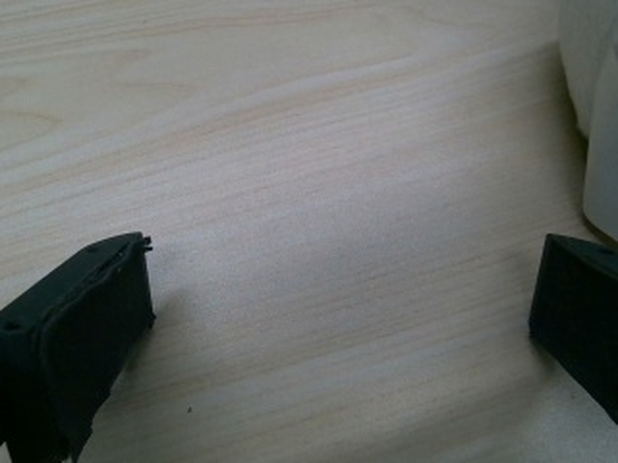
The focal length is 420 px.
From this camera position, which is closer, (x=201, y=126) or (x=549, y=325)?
(x=549, y=325)

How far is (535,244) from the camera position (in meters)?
0.115

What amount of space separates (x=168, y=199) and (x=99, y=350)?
0.053 metres

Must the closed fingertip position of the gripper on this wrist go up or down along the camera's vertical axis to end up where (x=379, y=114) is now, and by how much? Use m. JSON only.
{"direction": "up", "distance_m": 0.044}

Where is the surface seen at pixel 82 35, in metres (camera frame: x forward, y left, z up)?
(0.144, 0.079, 0.068)

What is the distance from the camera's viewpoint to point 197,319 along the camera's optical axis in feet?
0.348

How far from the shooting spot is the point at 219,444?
0.096 metres

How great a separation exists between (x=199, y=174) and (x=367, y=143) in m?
0.050

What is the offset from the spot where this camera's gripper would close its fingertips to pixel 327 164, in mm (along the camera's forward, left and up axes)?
(9, 3, 27)

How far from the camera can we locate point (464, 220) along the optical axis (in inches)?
4.61

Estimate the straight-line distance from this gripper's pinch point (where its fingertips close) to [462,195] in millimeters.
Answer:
40

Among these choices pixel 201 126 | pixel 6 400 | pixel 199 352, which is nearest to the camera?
pixel 6 400

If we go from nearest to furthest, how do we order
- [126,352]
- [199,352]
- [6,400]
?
[6,400] < [126,352] < [199,352]

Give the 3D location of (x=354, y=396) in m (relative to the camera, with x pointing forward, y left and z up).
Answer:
(0.100, -0.011, -0.039)

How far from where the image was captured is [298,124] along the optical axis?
12.8 cm

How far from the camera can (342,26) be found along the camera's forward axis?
0.147 m

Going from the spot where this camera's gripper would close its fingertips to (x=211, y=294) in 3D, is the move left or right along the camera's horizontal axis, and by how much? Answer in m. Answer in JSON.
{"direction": "left", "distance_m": 0.033}

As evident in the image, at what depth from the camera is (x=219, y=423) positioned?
97mm

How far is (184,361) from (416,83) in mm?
108

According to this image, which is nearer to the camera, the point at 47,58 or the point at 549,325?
the point at 549,325

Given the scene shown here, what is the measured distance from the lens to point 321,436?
0.316 feet

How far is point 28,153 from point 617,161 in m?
0.161

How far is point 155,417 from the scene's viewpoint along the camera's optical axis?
0.321 ft

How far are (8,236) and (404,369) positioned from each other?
4.33 inches

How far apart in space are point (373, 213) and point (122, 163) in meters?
0.074

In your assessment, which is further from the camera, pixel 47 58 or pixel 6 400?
pixel 47 58

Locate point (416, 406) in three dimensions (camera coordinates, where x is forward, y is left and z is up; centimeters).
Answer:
(9.9, -2.5, -4.1)
